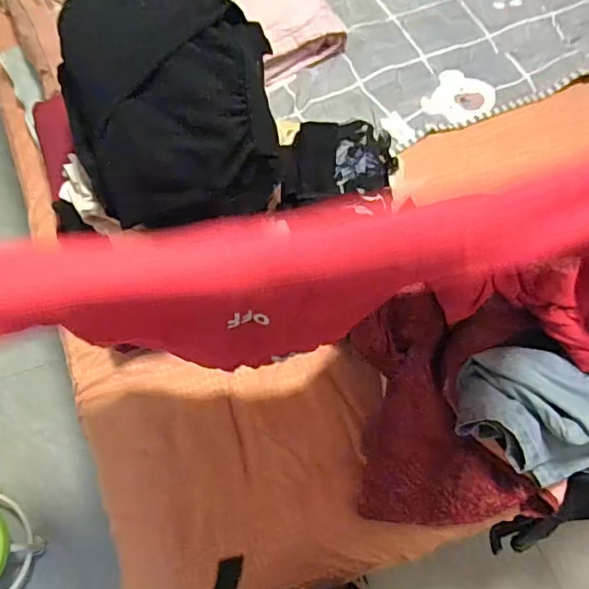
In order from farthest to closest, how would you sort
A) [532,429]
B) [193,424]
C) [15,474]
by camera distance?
[15,474], [193,424], [532,429]

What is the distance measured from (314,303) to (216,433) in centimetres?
28.1

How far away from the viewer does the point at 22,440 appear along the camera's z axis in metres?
1.28

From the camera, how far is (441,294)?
86.5 cm

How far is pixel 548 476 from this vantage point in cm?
75.4

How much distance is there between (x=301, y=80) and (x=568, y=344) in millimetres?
788

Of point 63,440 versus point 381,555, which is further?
point 63,440

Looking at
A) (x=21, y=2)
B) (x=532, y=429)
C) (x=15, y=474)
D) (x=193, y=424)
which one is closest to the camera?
(x=532, y=429)

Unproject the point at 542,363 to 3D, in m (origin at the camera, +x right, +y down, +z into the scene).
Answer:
(0.391, 0.119, 0.850)

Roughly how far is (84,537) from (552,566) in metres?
1.20

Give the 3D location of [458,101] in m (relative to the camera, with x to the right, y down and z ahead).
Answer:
(0.352, -0.408, 1.258)

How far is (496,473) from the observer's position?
2.657 ft

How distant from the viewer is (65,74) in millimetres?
756

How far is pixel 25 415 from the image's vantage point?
130.6 cm

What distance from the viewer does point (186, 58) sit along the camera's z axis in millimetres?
678

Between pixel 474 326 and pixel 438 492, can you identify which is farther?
pixel 474 326

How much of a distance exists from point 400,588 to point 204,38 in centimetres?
127.3

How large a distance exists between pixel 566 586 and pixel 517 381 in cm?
83.8

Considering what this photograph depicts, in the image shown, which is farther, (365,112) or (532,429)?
(365,112)

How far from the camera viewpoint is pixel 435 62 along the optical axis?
4.276 feet

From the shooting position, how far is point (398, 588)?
124.9cm

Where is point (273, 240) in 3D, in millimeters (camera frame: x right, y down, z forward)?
(-35, -73, 778)

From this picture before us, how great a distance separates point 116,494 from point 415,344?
0.55 metres
